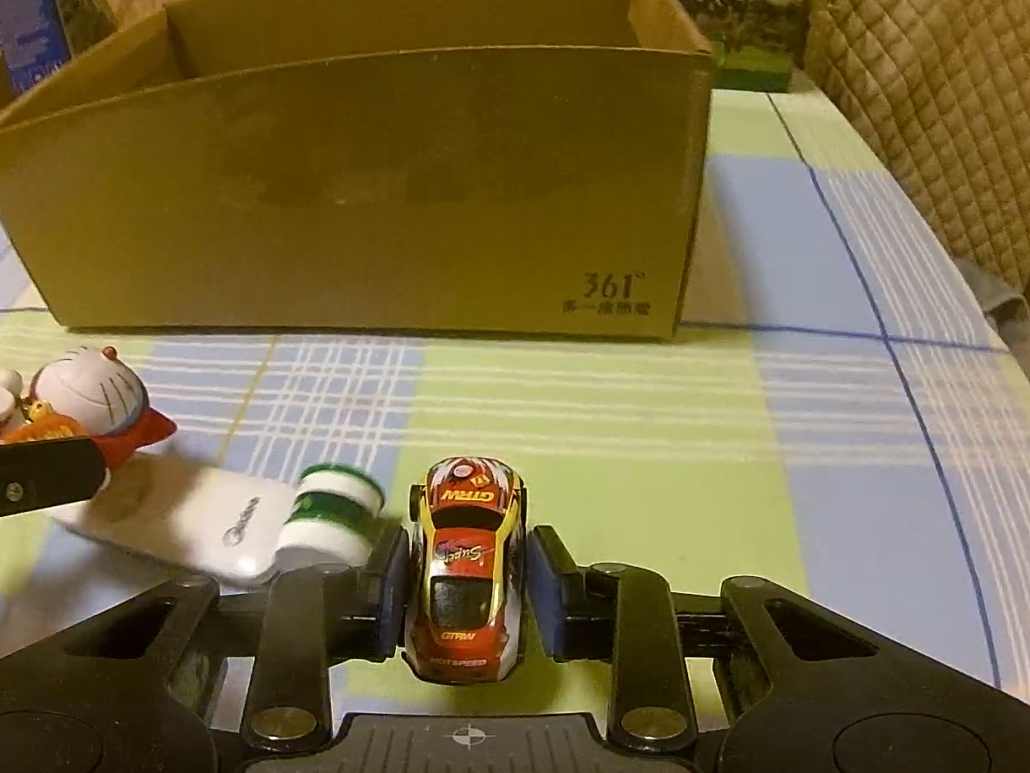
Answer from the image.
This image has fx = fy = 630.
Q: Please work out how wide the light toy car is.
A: 0.8 in
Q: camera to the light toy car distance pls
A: 4.9 in
